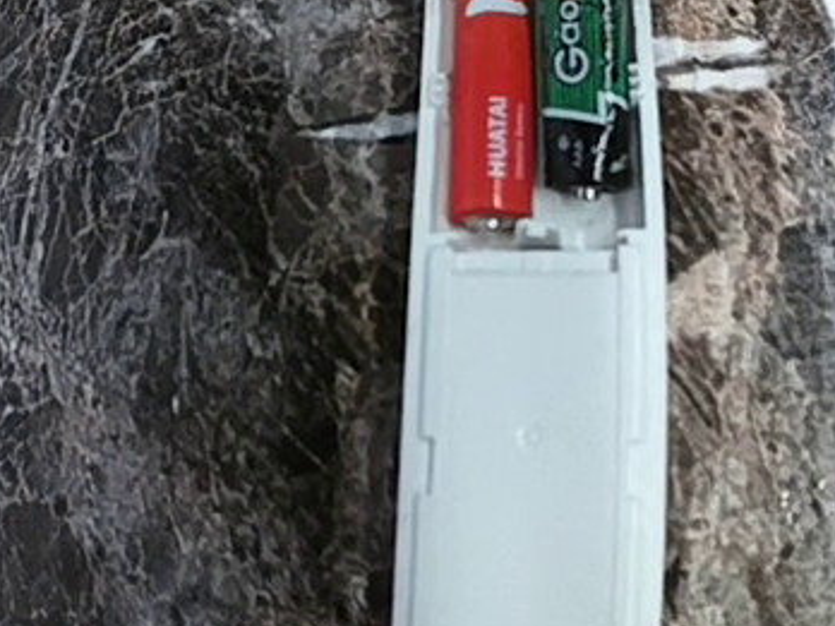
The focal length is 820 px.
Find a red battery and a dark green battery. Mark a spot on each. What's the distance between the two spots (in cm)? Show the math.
Red battery: at (493, 29), depth ≈ 9.9 cm
Dark green battery: at (584, 53), depth ≈ 9.2 cm
Gap in the image plane ≈ 1.1 cm
Depth gap = 9.9 − 9.2 = 0.7 cm
Straight-line distance = √(gap in the image plane² + depth gap²) = √(1.1² + 0.7²) = 1.3 cm
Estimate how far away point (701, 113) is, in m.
0.114
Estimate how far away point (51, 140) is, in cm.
14.0
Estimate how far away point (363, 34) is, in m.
0.130
